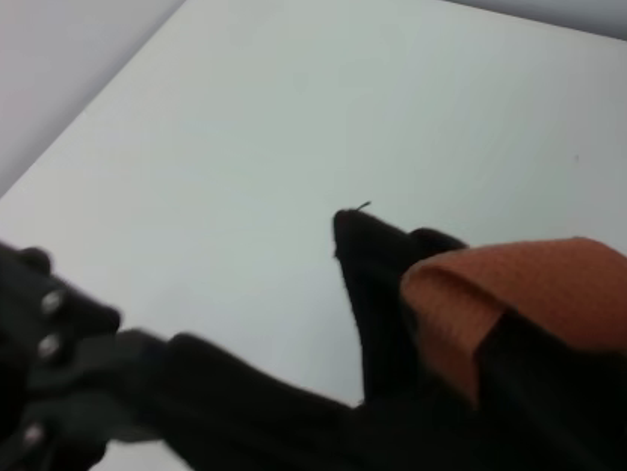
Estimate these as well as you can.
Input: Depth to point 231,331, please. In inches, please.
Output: around 20.6 inches
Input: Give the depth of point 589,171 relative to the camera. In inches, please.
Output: around 18.3 inches
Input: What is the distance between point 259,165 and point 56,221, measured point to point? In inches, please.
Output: around 6.5 inches
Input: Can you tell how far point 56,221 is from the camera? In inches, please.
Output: around 26.2 inches
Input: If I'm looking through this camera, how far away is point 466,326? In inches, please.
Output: around 8.0 inches
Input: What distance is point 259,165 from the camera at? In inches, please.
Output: around 23.5 inches
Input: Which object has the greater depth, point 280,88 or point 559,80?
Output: point 280,88
